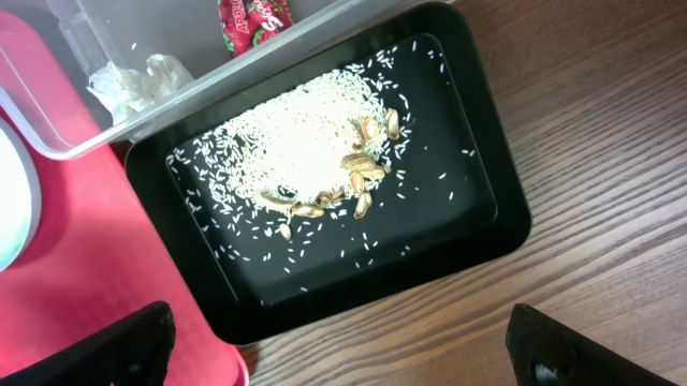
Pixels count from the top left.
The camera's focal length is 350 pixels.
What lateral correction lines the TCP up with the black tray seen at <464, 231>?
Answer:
About 10.4 cm to the right.
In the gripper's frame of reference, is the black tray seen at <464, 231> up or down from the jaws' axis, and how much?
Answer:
The gripper should go 8.2 cm down.
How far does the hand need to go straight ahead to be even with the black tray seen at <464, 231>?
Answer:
Approx. 18.4 cm.
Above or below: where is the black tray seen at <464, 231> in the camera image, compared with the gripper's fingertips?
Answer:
In the camera image, the black tray seen at <464, 231> is above the gripper's fingertips.
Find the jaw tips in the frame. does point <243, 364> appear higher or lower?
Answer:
In the frame, point <243, 364> appears lower than the jaw tips.
